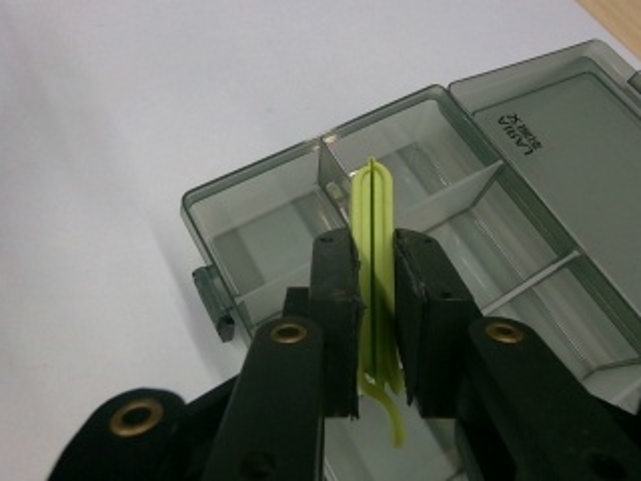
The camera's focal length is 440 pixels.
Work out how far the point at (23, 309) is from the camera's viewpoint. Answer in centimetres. It's about 19.3 cm away.
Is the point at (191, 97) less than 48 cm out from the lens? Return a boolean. true
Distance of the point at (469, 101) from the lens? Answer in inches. 8.7 in or so.
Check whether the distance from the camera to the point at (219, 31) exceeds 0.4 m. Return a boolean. false
